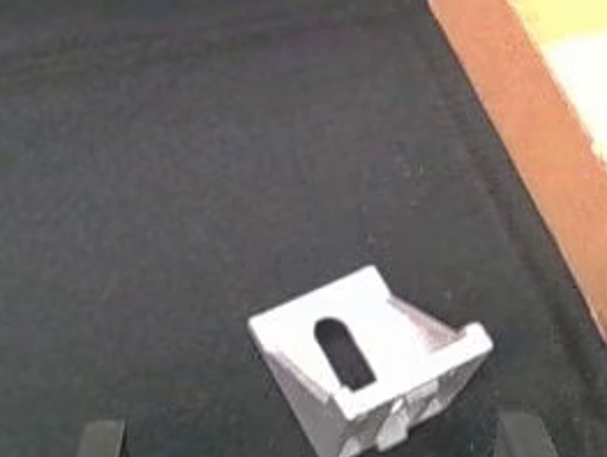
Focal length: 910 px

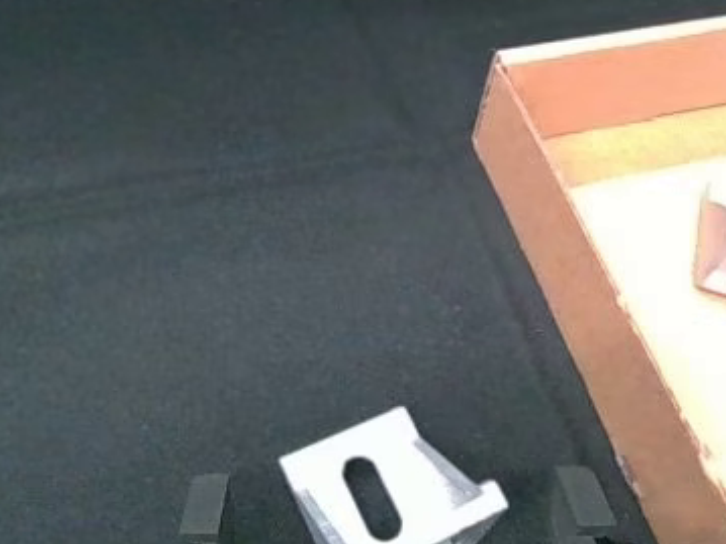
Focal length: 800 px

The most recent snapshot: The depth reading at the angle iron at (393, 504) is 20.1cm.
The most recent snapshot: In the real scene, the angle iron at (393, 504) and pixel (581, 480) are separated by 5.8cm, point to point.
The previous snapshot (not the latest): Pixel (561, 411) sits 22.9cm from the camera.
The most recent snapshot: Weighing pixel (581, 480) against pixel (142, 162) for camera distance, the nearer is pixel (581, 480).
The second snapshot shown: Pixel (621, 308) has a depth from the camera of 19.7cm.
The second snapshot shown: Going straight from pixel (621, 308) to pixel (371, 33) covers 14.9cm.
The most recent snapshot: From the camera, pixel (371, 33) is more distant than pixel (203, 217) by 4.9cm.
